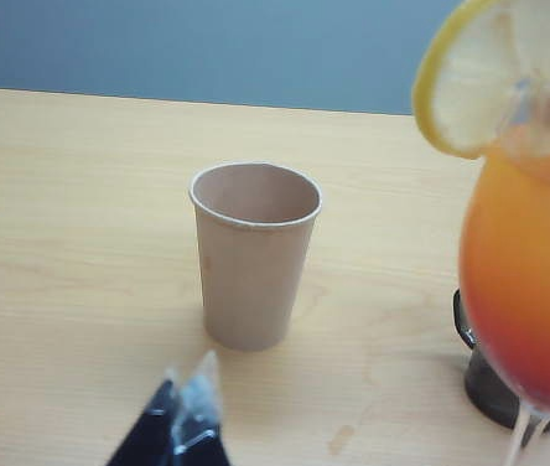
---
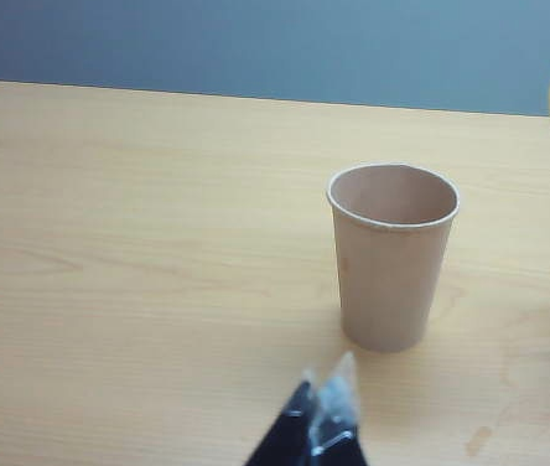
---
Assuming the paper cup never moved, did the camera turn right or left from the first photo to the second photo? Left.
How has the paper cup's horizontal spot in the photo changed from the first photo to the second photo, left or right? Right.
